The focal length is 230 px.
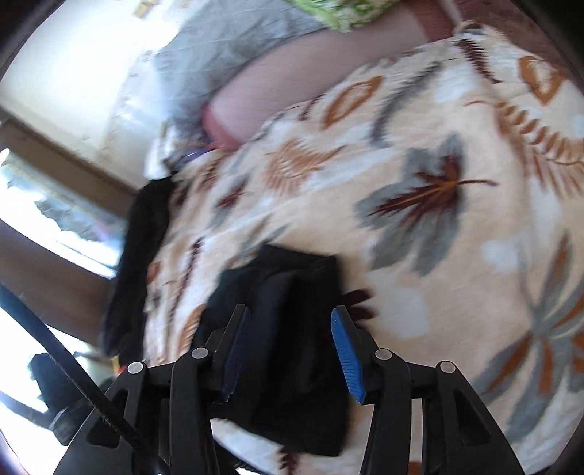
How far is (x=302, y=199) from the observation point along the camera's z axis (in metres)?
0.307

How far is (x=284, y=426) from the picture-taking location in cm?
16.1

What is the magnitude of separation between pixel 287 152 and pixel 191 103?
0.427 m

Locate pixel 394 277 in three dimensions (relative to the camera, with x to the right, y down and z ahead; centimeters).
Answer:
(9.3, 2.3, 18.0)

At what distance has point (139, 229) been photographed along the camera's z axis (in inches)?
25.78

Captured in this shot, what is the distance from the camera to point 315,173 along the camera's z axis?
0.309m

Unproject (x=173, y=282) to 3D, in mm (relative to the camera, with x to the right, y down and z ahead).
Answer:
(-279, 74, 489)

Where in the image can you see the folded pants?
[292, 350]

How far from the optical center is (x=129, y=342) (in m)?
0.544

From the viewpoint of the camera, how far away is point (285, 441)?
0.155 m

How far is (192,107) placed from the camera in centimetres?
55.3

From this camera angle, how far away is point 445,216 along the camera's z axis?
165 millimetres

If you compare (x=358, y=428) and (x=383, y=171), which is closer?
(x=358, y=428)

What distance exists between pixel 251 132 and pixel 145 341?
0.673 m

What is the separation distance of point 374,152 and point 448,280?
0.183 meters

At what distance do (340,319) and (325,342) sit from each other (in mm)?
95

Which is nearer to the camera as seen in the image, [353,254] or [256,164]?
[353,254]
